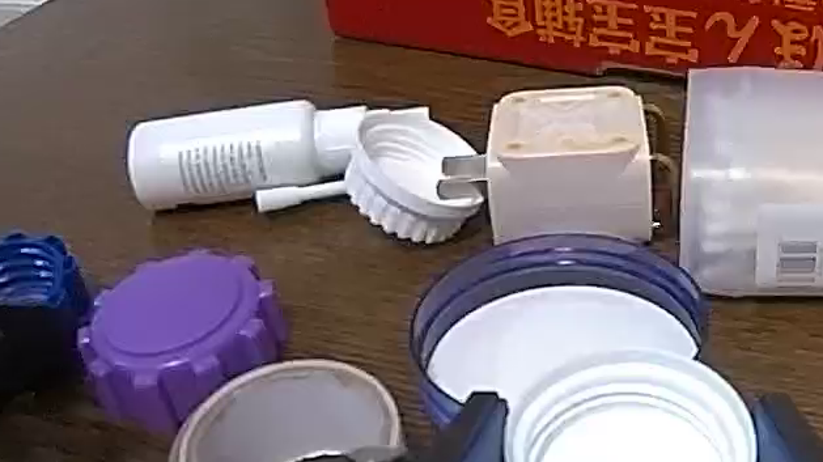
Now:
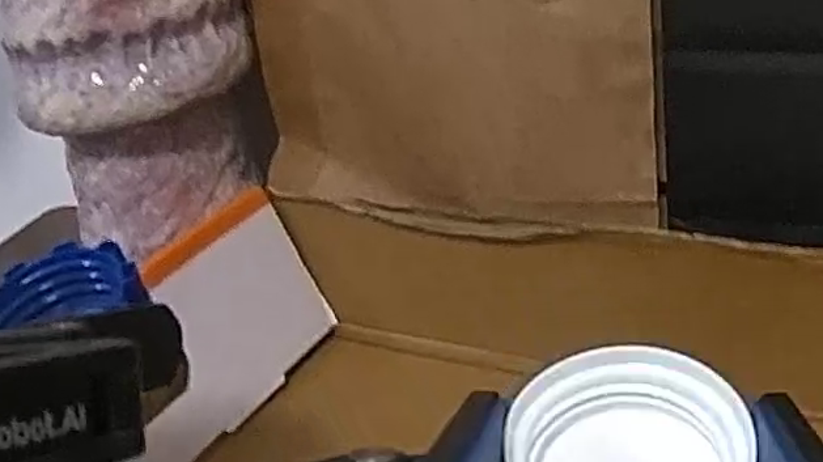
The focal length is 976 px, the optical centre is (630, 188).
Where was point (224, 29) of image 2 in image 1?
out of view
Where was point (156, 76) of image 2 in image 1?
out of view
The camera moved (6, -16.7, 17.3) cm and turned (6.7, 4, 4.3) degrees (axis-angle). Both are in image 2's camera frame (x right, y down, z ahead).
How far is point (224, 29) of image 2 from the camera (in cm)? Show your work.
In image 1: out of view, so can't triangulate
Depth by eye ≈ 43.8 cm
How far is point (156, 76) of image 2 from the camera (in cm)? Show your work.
In image 1: out of view, so can't triangulate
Depth by eye ≈ 40.8 cm
